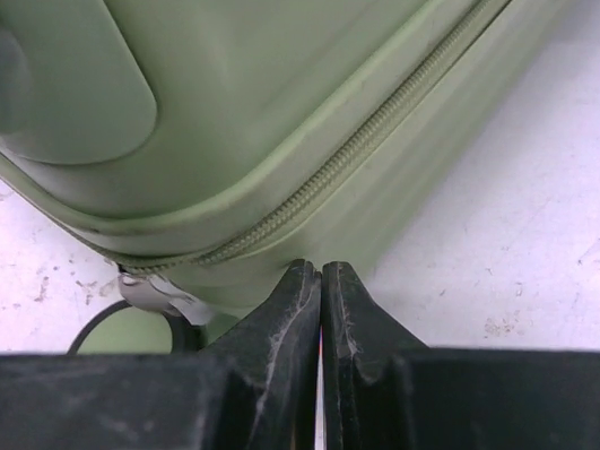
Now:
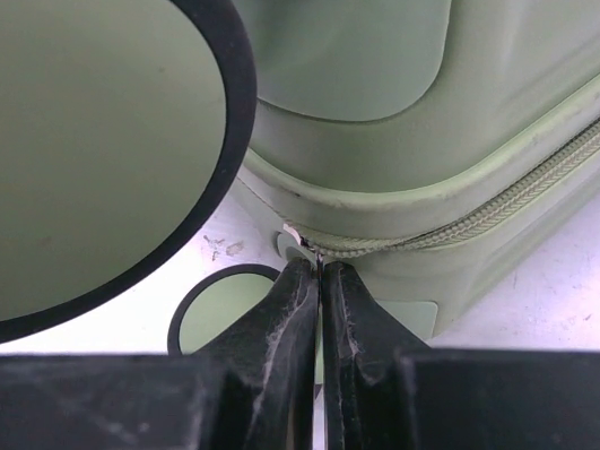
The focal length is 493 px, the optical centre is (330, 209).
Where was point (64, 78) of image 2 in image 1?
out of view
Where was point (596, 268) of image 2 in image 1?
[447, 244]
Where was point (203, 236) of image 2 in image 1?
[76, 282]
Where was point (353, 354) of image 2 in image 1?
on the gripper
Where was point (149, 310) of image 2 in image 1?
hidden
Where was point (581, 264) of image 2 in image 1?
[434, 242]
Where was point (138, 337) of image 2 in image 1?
hidden
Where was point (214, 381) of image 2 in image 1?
on the gripper
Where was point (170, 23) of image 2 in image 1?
out of view
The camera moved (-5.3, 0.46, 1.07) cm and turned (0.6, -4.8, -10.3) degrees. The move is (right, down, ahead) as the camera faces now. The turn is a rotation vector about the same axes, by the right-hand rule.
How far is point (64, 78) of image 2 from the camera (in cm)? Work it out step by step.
In image 1: out of view, so can't triangulate
Depth ~ 5.3 cm
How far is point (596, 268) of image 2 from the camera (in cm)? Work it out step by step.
In image 1: (447, 244)
Lens distortion: small
Corrected for the turn = (447, 244) rotated by (-0.6, 4.8, 10.3) degrees = (483, 275)
Shift in x = 483 - 596 = -113 px
Pixels from centre = 483 - 330 = 153 px
Depth = (focal length * move right - pixels from centre * move ahead) / shift = (493 * (-5.3) - 153 * 1.07) / (-113) = (-2612.9 - 163.71) / (-113) = -2776.61 / (-113) = 24.6 cm
